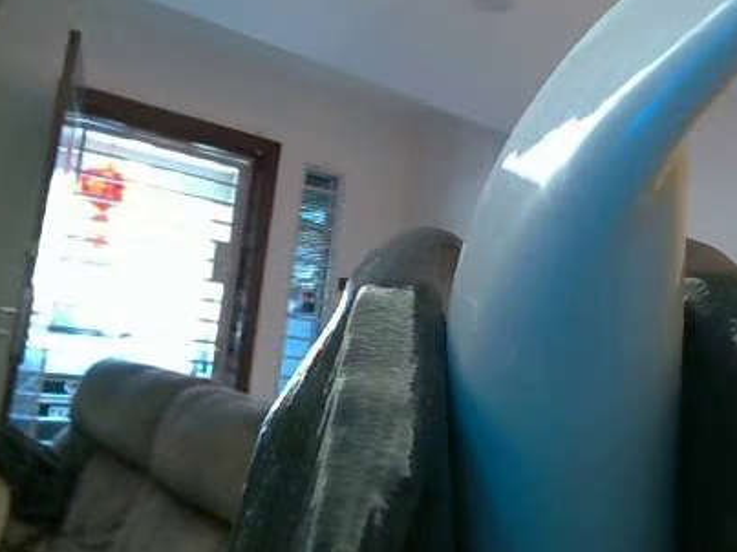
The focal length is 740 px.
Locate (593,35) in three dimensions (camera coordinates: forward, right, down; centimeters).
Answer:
(6.6, 2.1, -2.2)

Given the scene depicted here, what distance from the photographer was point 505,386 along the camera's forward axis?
6.2 cm

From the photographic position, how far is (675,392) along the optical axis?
64 mm

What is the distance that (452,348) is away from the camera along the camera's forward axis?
0.066 m

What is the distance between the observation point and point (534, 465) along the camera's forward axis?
6.3 cm

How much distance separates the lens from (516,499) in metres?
0.064

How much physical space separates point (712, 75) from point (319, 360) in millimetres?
41

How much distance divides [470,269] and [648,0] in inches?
1.08

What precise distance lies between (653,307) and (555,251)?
1.0 centimetres

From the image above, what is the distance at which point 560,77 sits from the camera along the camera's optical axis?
0.210 ft

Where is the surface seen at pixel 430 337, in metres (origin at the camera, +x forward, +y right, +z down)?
(0.066, 0.006, 0.005)

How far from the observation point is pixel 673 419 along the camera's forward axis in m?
0.064

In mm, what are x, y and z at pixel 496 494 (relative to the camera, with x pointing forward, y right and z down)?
(64, 11, 19)

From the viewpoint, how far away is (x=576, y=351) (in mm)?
60

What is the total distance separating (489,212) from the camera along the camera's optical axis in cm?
6.7

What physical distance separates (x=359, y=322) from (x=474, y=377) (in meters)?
0.011
